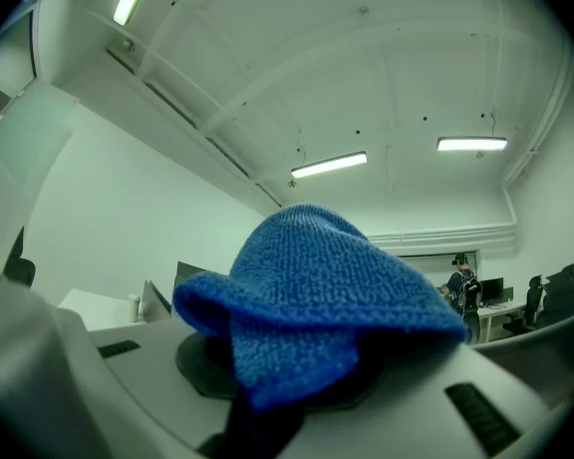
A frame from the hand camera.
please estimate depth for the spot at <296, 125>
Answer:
The camera is 2.14 meters from the spot at <296, 125>.
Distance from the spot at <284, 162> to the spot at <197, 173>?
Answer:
They're about 1.66 meters apart.
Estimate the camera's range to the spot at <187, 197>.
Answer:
About 1.98 meters.
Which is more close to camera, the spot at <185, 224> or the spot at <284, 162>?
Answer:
It looks like the spot at <185, 224> is nearer.
